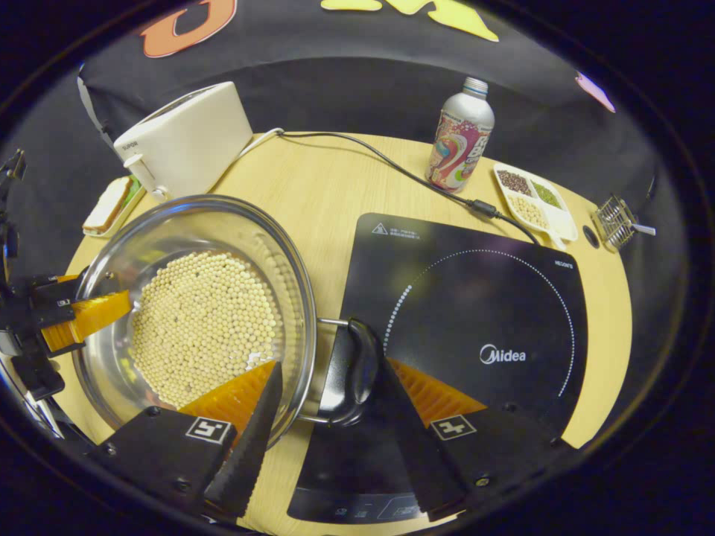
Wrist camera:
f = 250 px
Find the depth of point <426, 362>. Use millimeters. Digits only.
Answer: 157
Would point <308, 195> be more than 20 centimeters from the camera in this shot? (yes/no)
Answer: yes
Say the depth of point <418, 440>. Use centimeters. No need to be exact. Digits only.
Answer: 7
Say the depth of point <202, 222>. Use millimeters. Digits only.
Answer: 196
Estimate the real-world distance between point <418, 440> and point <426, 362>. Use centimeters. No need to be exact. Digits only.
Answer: 9
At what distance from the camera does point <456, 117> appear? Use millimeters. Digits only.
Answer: 209
